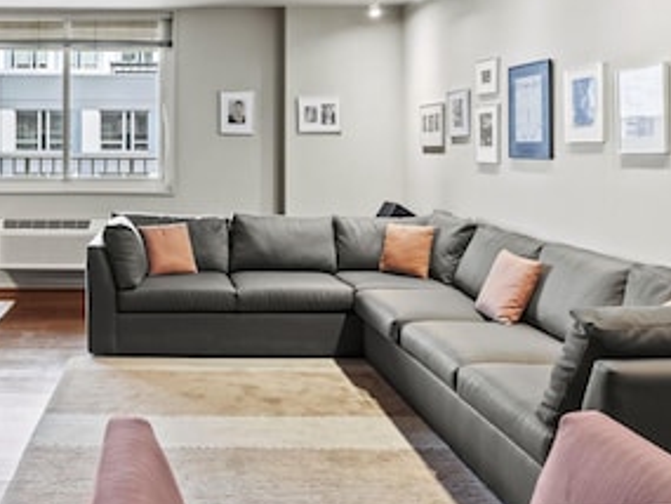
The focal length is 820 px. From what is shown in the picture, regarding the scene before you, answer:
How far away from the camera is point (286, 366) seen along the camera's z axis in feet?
16.8

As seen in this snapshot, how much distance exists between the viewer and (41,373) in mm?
4633

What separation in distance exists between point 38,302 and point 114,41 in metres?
2.61

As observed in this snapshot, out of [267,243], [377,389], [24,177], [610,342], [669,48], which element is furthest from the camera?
[24,177]

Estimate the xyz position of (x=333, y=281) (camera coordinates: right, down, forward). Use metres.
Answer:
(-0.04, 0.19, 5.58)

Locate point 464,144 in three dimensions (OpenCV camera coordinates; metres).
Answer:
(0.92, -0.81, 6.31)

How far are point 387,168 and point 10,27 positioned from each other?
3.84m

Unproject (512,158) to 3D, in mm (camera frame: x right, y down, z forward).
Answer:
(1092, -610, 5536)

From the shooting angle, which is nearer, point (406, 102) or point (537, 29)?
point (537, 29)

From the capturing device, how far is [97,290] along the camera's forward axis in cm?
509

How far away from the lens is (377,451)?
374 cm

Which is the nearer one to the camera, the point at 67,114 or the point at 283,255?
the point at 283,255

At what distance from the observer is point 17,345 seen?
17.3 ft

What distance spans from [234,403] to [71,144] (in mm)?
4238

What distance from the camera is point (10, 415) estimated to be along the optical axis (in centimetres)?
387

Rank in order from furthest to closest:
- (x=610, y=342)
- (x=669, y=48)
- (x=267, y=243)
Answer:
(x=267, y=243) → (x=669, y=48) → (x=610, y=342)

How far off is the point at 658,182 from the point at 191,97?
14.8ft

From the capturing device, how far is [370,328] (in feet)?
16.8

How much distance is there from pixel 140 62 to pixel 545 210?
4235 mm

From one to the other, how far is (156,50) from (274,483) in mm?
5344

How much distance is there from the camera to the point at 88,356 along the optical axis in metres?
5.06

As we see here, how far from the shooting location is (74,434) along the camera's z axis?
3666 mm

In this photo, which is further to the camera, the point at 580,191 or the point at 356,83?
the point at 356,83
